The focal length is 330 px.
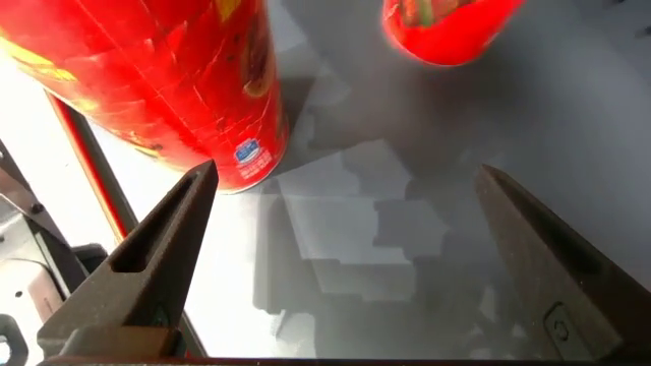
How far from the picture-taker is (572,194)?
7.28 inches

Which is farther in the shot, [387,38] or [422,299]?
[387,38]

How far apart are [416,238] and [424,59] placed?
0.11 metres

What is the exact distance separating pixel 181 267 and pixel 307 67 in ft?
0.47

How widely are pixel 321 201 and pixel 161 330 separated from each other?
4.67 inches

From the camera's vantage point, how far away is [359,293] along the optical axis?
0.16 meters

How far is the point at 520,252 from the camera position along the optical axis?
0.304 ft

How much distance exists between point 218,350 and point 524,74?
0.23m

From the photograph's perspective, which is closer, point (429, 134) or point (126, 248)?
point (126, 248)

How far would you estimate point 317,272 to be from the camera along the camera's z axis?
0.17 m

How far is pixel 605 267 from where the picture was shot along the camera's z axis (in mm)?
75

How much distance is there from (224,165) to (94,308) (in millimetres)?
76

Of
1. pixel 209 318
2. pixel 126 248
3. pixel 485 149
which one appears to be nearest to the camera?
pixel 126 248

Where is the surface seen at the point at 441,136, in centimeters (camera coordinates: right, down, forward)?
(6.6, -2.6, 18.9)

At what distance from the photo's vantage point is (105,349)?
5.8cm

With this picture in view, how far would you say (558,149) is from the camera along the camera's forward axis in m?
0.19

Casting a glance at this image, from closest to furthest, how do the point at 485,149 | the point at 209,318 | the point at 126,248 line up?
the point at 126,248, the point at 209,318, the point at 485,149

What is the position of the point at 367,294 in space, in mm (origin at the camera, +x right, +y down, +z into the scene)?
(21, 55, 164)

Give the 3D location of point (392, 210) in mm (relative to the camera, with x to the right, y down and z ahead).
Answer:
(35, 15, 176)

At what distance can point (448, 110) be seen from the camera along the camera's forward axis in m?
0.19

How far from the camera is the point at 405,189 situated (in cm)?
18.0

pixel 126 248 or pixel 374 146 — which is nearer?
pixel 126 248
